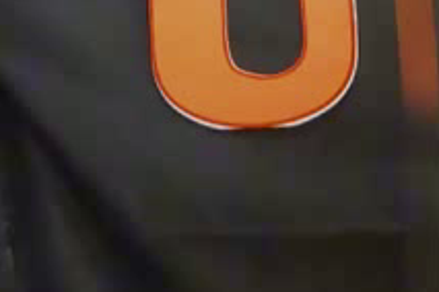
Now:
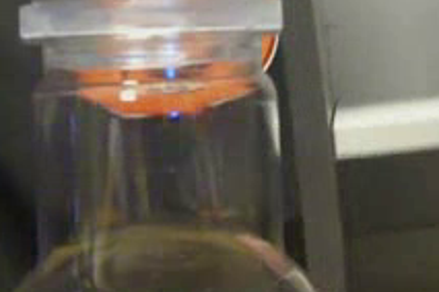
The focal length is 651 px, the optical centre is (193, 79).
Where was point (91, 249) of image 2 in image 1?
moved
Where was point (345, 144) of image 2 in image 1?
out of view
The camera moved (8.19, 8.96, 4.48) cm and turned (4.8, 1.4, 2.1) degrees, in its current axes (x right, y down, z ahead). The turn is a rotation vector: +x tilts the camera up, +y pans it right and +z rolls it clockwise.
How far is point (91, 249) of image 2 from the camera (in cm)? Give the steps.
Match in image 1: it moved, so can't triangulate
Estimated depth ≈ 9.9 cm
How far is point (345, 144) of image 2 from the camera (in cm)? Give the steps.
Match in image 1: out of view, so can't triangulate
Estimated depth ≈ 25.1 cm
